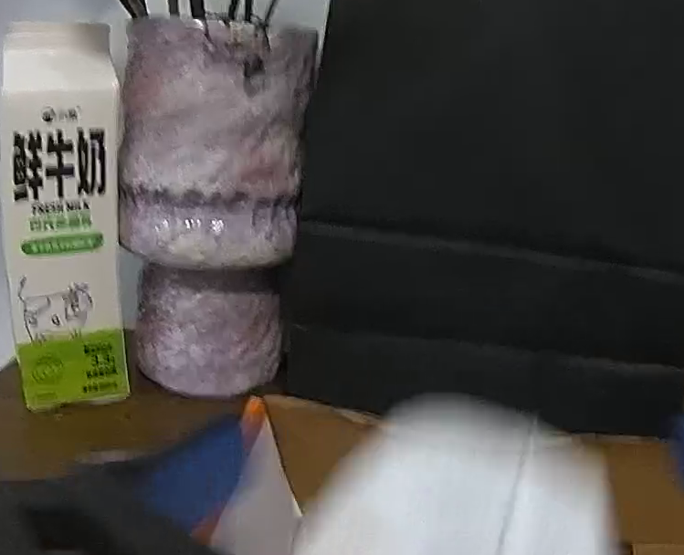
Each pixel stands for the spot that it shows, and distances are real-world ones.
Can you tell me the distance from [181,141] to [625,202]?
0.858 feet

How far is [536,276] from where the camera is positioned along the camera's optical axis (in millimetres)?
393

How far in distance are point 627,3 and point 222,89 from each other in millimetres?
237

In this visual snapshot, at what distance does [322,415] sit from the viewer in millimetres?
310

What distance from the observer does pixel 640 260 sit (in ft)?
1.24

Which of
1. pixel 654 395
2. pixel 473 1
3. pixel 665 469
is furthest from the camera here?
pixel 654 395

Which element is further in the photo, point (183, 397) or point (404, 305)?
point (183, 397)

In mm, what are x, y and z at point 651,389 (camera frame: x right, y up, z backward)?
(195, -74, -399)

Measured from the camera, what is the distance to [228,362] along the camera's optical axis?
0.45 m

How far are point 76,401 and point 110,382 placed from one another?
0.088 feet

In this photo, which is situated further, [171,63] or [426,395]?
[426,395]

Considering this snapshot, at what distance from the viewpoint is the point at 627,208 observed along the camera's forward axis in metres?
0.37

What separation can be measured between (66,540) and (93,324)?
344mm

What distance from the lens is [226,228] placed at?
0.40m

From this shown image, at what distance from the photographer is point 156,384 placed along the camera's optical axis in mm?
460

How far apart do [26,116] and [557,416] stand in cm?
37.1

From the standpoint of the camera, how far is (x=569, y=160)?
371 millimetres

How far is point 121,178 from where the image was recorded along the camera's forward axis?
406mm

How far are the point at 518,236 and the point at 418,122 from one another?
8.9cm

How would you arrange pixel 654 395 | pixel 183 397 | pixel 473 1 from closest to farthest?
pixel 473 1, pixel 654 395, pixel 183 397

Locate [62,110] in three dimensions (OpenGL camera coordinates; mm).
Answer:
(-165, 92, -364)

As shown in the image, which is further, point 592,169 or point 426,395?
point 426,395

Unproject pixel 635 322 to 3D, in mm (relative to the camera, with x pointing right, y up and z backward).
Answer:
(178, -29, -389)
